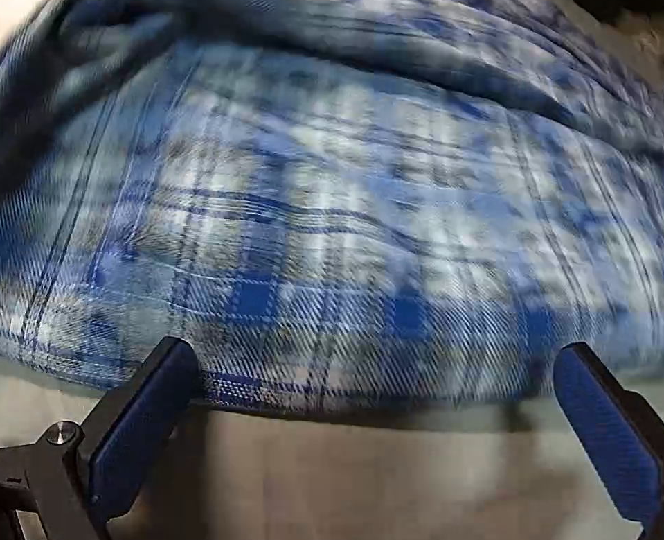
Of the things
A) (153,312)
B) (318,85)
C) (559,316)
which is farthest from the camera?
(318,85)

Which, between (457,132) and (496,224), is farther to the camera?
(457,132)

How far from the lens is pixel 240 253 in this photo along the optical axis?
0.123 m

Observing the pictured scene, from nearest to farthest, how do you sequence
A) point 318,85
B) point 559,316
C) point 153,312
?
1. point 153,312
2. point 559,316
3. point 318,85

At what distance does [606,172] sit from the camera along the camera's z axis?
17.8 cm

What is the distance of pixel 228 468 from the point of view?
0.344 feet

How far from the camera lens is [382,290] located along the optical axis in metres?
0.123

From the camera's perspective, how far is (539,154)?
17.6 cm

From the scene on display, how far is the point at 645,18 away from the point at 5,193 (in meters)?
0.846

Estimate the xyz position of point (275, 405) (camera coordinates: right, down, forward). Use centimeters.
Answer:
(-1.6, 3.7, 11.3)

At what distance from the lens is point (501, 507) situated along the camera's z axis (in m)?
0.121

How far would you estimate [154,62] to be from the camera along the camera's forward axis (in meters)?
0.148

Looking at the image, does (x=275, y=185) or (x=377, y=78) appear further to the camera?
(x=377, y=78)

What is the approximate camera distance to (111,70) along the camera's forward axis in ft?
0.441

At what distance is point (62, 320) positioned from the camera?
10.1cm

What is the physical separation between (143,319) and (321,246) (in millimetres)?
57

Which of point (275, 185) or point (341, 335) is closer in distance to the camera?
point (341, 335)

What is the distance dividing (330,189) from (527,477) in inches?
4.95

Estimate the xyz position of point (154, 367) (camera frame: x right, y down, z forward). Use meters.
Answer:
(-0.041, 0.023, 0.091)

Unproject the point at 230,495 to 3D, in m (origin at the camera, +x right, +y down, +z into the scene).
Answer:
(-0.028, 0.061, 0.102)

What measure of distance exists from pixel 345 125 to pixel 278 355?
0.097m

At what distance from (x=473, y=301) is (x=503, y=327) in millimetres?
13

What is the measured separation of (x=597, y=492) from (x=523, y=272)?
4.01 inches
